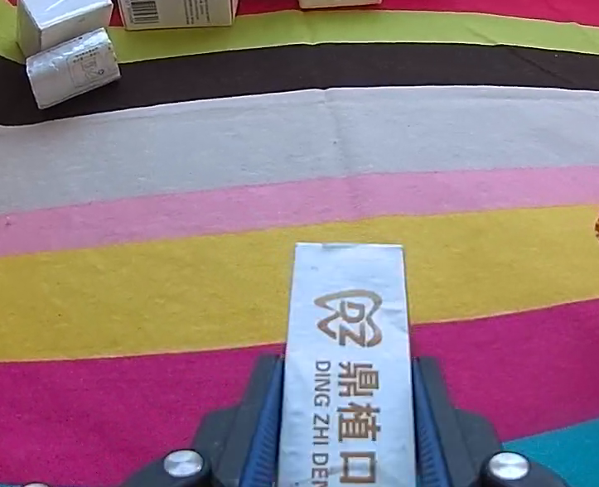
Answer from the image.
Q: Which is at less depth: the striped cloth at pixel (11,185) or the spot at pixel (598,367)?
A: the spot at pixel (598,367)
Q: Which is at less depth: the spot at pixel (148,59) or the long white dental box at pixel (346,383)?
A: the long white dental box at pixel (346,383)
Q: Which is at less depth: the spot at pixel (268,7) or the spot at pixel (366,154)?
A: the spot at pixel (366,154)
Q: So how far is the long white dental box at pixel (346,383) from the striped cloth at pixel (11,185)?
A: 17.7 cm
